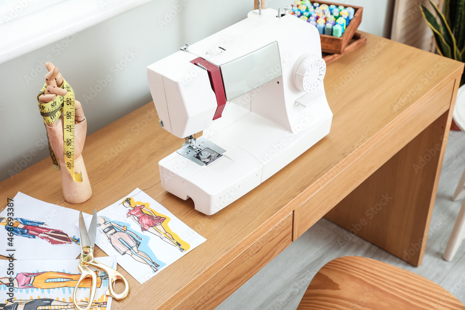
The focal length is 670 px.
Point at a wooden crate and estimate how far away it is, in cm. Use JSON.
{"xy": [348, 49], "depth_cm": 162.5}
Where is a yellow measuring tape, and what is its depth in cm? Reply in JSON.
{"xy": [68, 125], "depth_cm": 114.4}
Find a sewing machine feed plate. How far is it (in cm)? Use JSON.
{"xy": [202, 152], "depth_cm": 121.9}
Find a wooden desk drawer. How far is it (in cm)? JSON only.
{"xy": [370, 159], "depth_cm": 138.5}
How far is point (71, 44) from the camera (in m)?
1.330
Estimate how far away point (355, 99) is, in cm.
144.5
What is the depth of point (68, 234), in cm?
116.9
